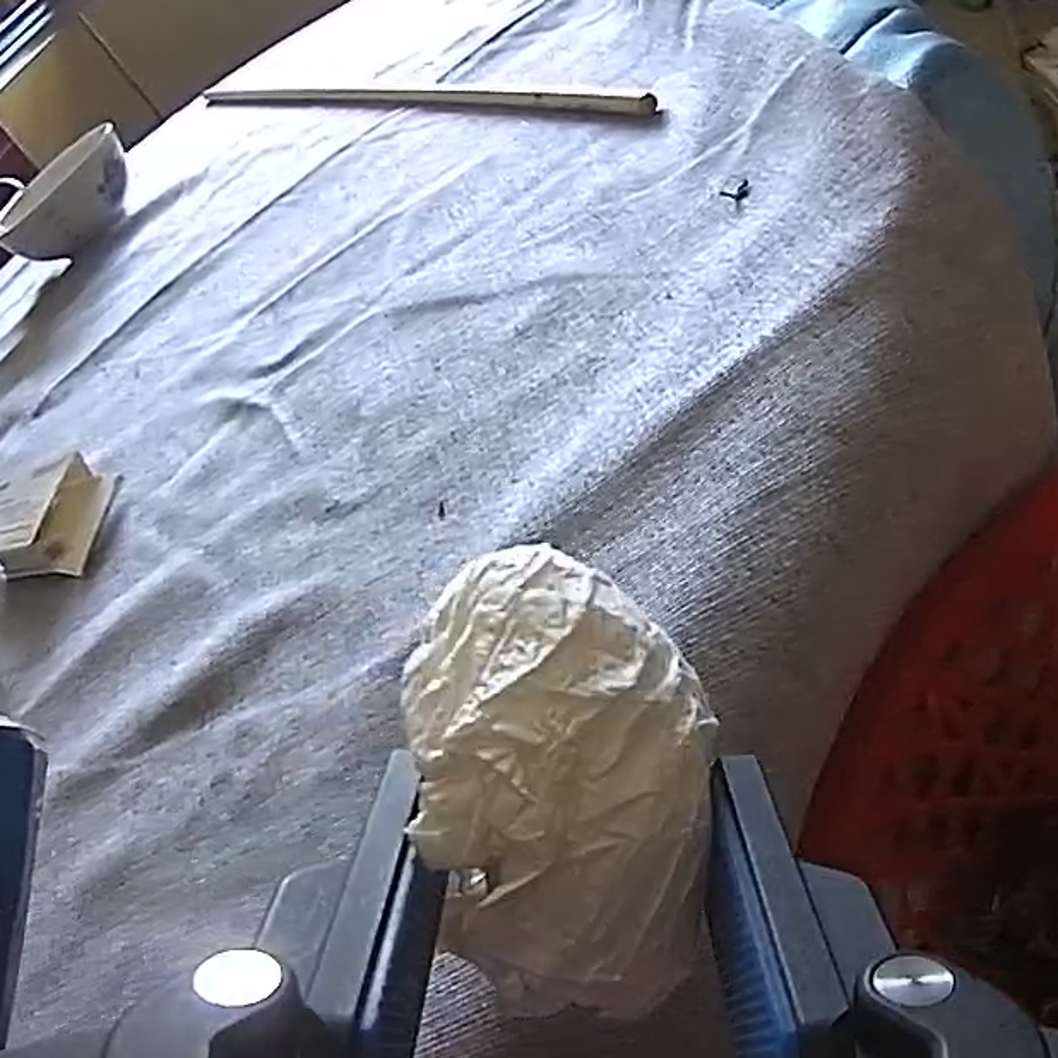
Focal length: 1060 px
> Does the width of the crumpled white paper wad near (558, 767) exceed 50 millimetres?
No
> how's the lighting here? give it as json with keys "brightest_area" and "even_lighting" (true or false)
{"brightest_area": "top left of the cloth", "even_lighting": false}
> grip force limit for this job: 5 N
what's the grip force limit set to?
5 N
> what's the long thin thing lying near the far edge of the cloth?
a pale wooden-looking stick
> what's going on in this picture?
a gripper is holding a crumpled, pale wad over a table covered with a wrinkled light cloth, with a few other things lying around.
